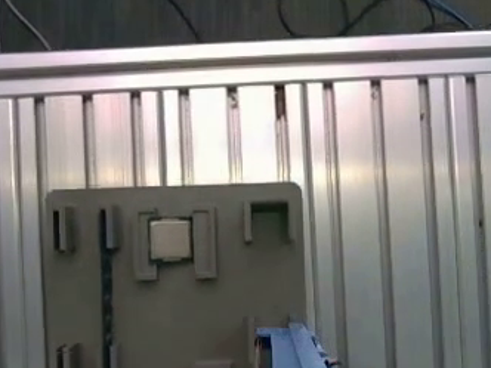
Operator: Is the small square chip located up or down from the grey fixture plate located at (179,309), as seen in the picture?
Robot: up
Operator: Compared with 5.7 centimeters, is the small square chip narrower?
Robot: Yes.
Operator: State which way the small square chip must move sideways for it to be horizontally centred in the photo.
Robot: right
